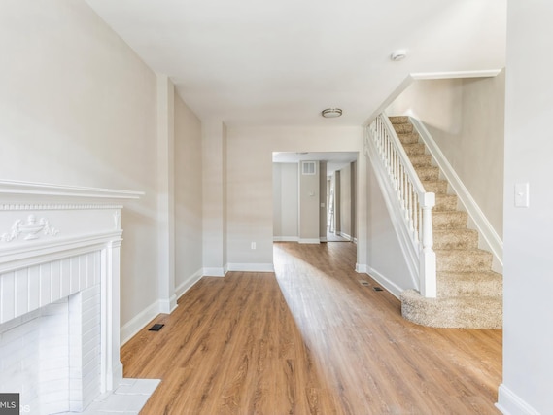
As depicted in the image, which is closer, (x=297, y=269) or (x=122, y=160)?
(x=122, y=160)

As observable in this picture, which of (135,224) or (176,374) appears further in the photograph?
(135,224)

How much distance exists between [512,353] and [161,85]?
10.8 feet

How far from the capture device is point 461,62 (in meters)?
2.55

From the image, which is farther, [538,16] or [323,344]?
[323,344]

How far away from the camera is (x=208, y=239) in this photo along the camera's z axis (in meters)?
4.18

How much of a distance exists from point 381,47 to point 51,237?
2.61 meters

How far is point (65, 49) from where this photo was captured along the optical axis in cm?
149

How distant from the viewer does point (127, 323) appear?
214 cm

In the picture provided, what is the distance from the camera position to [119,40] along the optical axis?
2009mm

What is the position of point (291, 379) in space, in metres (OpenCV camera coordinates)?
(0.09, 1.09, 1.71)

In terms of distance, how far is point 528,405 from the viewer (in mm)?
1348

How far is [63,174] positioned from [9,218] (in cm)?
63

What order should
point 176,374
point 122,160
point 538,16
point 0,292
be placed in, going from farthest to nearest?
point 122,160
point 176,374
point 538,16
point 0,292

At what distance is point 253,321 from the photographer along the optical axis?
257cm

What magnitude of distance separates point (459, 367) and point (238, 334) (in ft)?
5.28

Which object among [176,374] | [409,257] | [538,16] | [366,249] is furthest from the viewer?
[366,249]

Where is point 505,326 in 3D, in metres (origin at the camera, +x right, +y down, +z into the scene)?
(1.22, 0.63, 1.50)

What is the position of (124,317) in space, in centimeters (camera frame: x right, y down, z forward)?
(-122, 88, 210)

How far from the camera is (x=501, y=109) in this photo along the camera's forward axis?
2.90 m

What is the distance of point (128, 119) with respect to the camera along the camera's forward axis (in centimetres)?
215

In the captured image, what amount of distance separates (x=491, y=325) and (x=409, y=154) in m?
2.61

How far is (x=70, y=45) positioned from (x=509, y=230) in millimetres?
2650
